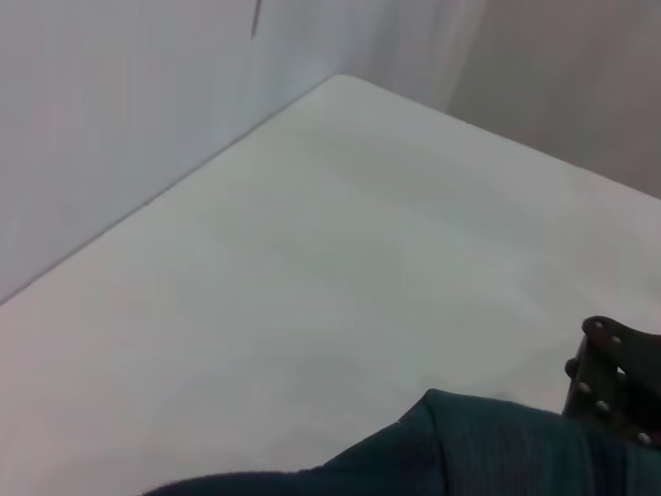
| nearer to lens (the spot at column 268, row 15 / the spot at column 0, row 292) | The spot at column 0, row 292 |
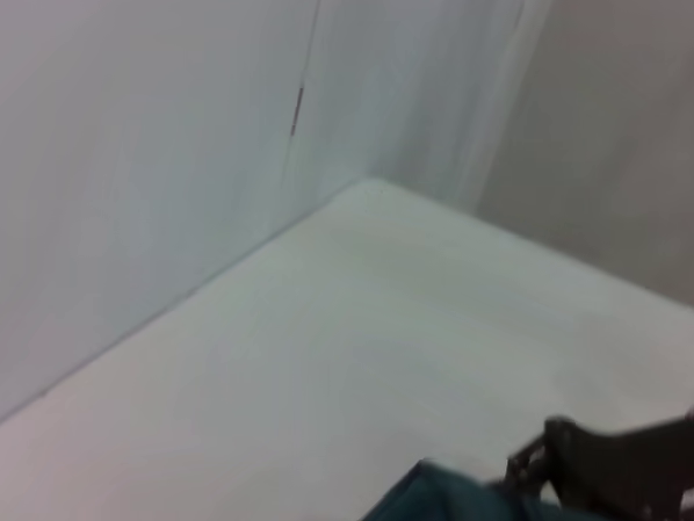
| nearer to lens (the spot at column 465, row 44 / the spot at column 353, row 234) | The spot at column 353, row 234 |
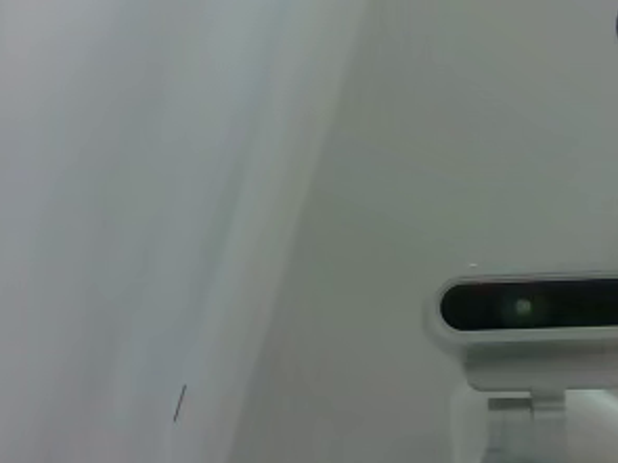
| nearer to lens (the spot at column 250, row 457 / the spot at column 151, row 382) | The spot at column 151, row 382 |
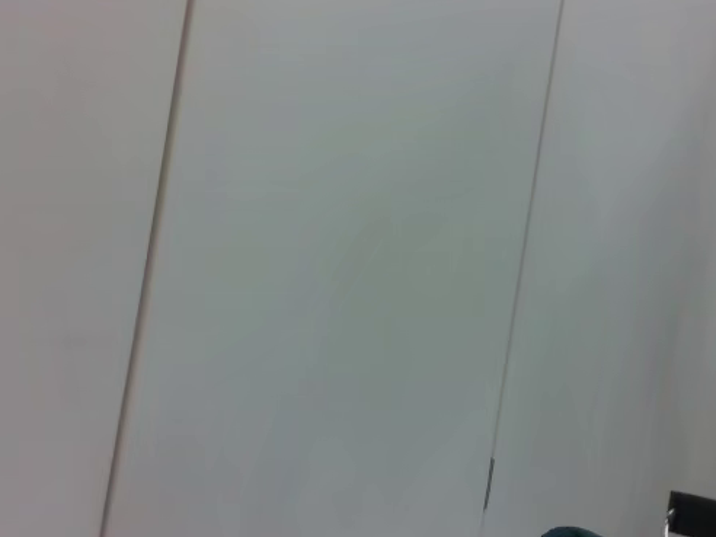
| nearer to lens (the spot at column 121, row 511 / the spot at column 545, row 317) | The spot at column 121, row 511 |
